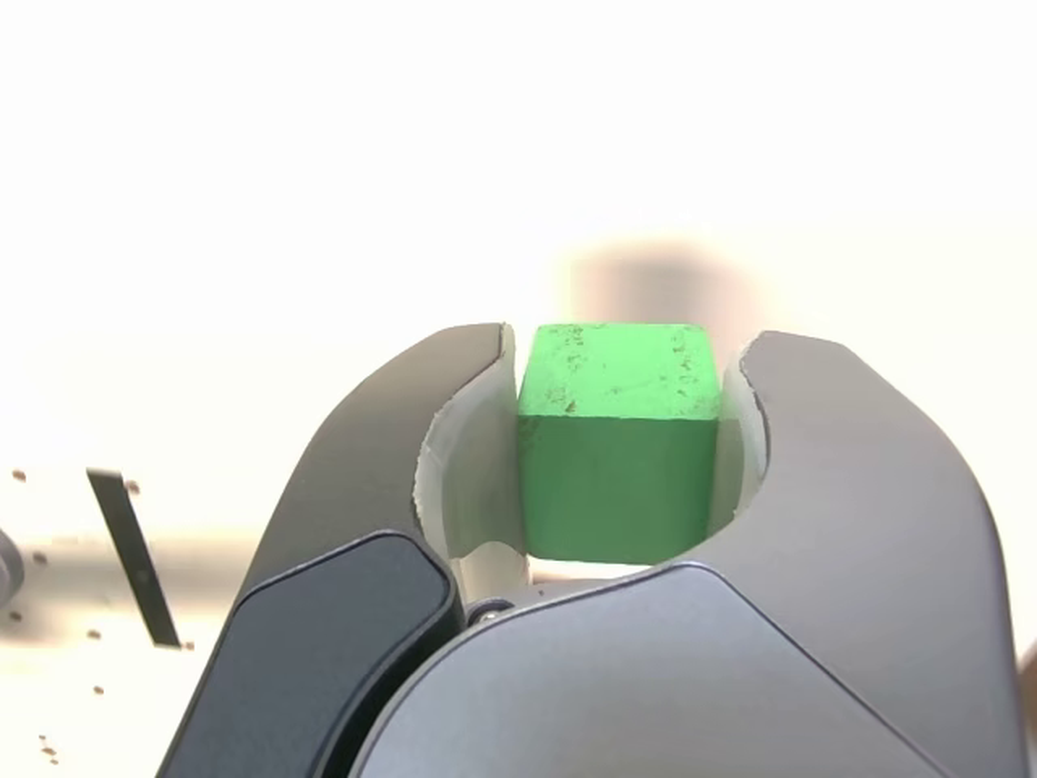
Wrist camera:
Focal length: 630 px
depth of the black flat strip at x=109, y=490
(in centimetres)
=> Roughly 34.3 cm
